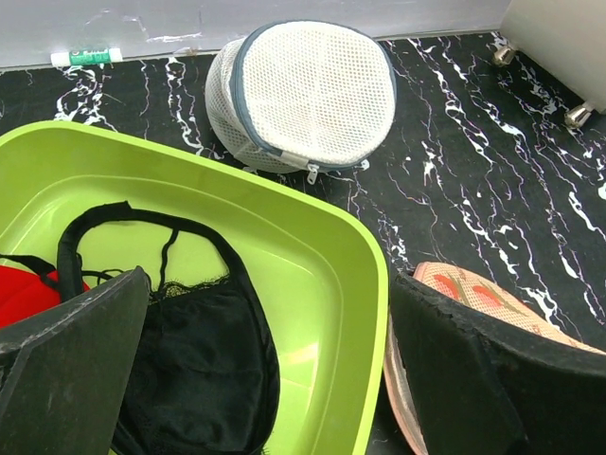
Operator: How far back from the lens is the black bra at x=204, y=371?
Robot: Around 12.4 inches.
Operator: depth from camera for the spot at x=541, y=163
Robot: Around 20.7 inches.
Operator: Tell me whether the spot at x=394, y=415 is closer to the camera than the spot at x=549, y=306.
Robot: Yes.
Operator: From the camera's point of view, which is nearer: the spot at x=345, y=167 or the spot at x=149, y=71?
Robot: The spot at x=345, y=167.
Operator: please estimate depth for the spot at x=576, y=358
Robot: Around 3.0 inches.
